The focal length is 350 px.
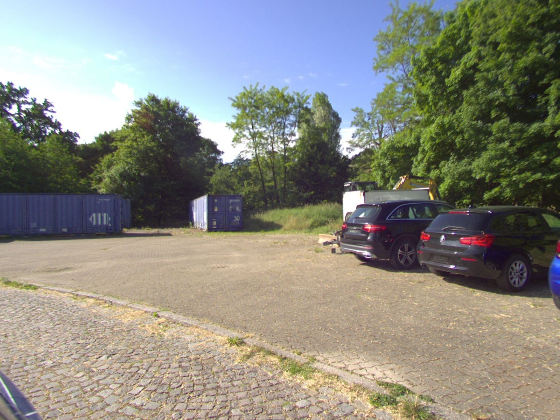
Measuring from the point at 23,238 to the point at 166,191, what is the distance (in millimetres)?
18082

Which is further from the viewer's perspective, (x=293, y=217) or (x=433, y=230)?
(x=293, y=217)

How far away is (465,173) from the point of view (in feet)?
65.2

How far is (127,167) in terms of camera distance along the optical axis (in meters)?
35.5

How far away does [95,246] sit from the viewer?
15.4 metres

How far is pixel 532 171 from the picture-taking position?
1675cm

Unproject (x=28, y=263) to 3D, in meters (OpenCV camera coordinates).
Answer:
(-7.93, 1.62, 10.98)

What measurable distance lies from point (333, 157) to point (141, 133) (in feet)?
70.0

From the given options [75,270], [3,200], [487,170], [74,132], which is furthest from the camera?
[74,132]

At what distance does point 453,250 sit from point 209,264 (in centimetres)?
640

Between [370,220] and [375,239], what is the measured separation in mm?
593

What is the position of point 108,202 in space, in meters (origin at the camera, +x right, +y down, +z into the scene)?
(-10.90, -0.46, 22.15)

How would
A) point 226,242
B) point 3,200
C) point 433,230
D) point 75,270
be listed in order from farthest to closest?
point 3,200 → point 226,242 → point 75,270 → point 433,230

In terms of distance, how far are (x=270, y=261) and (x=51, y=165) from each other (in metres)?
44.7

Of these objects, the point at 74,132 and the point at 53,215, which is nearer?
the point at 53,215

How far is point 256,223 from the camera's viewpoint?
25800 millimetres

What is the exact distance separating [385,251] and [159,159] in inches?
1437

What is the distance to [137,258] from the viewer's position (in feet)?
38.7

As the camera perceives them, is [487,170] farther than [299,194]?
No

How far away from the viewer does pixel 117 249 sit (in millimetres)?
14270

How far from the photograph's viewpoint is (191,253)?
1273 cm

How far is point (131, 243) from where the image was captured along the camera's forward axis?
53.4ft

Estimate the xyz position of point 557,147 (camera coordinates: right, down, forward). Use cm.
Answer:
(1320, -287, 1663)
